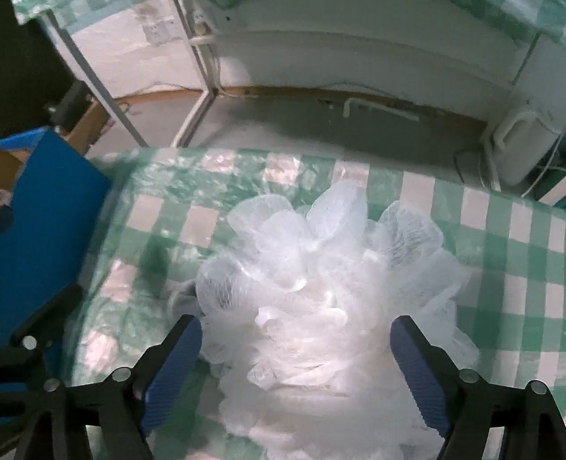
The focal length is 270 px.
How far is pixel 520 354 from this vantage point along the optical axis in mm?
159

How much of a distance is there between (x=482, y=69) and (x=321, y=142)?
0.496 meters

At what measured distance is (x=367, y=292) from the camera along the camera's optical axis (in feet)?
0.442

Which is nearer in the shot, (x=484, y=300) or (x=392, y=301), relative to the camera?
(x=392, y=301)

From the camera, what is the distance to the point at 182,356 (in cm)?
8.5

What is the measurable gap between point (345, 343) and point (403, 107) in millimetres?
794

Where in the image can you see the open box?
(42,235)

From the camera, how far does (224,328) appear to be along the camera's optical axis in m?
0.157

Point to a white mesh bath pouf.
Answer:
[331, 315]

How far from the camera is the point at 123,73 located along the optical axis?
78.6 centimetres

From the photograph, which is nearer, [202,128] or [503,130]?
[503,130]

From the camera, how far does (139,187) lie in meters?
0.247

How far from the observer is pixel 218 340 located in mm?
157

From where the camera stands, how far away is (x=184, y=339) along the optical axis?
9.0 centimetres

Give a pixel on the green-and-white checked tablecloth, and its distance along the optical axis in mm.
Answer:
[531, 279], 179 mm

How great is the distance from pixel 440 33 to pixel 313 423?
0.736 metres

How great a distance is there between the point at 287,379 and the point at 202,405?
0.101 meters

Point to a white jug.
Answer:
(526, 146)

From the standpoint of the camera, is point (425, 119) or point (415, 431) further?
point (425, 119)

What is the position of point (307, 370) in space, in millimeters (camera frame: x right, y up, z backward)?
(12, -74, -132)

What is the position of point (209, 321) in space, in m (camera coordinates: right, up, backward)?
(-0.047, -0.057, -0.162)
